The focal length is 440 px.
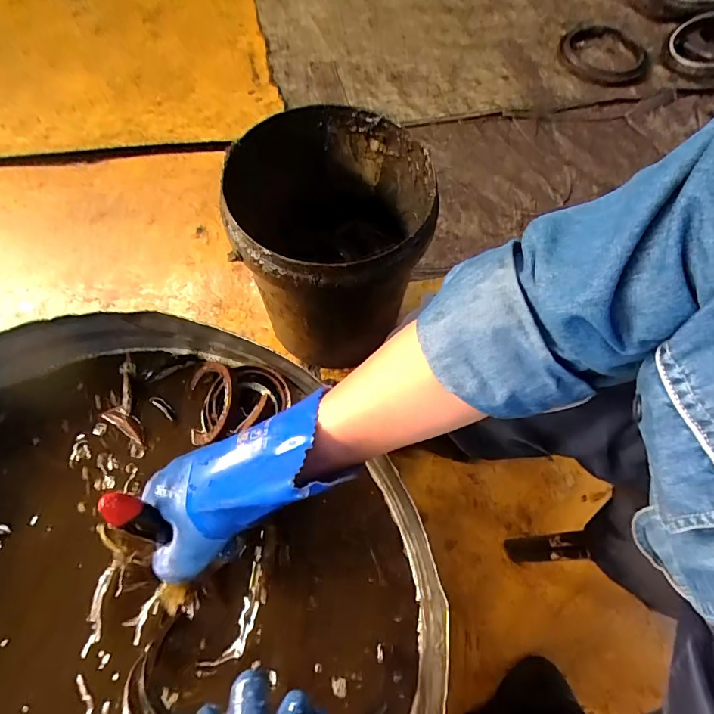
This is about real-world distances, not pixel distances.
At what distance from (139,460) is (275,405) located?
149 millimetres

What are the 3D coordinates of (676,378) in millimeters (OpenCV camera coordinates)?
(160, 11, 222)

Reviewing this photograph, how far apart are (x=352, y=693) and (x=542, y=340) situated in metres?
0.334

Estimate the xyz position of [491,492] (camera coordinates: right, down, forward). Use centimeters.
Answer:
(21.9, 22.1, 72.0)

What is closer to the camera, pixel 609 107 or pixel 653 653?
pixel 653 653

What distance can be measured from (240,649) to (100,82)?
135.9 cm

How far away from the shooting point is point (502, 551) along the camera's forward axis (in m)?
0.703

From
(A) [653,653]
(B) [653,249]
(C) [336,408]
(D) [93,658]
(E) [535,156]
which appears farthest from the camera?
(E) [535,156]

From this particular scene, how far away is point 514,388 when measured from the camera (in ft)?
0.908

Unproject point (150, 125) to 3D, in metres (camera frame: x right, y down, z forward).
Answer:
(-0.492, -0.550, 1.053)

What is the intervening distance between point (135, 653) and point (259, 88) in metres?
1.112

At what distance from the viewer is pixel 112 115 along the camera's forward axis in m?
1.091

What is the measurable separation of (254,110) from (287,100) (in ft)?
0.261

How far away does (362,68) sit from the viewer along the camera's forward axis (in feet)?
3.198

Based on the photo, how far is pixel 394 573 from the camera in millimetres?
416

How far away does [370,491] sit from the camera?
44.9cm

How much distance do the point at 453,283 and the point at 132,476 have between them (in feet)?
1.223

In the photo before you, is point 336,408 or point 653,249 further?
point 336,408

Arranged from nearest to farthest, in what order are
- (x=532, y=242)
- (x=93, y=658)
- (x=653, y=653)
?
1. (x=532, y=242)
2. (x=93, y=658)
3. (x=653, y=653)

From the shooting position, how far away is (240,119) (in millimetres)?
1017

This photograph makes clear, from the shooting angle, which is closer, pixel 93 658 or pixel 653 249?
pixel 653 249

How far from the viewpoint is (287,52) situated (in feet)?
3.396

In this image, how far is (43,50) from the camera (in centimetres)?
122.8
